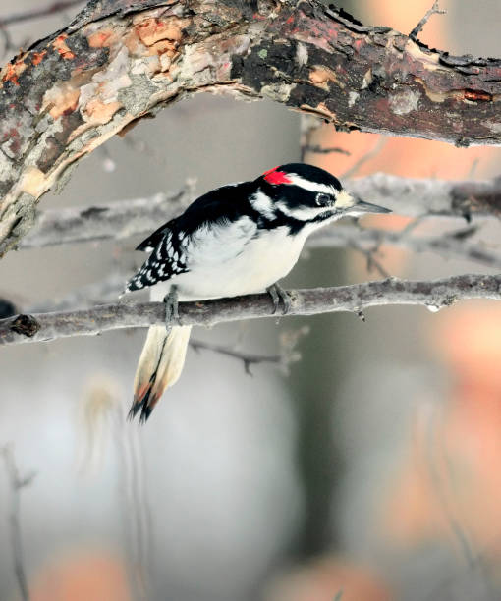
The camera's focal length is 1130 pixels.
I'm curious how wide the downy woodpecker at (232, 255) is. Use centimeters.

6.6 cm

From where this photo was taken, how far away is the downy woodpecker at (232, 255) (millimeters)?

526 mm

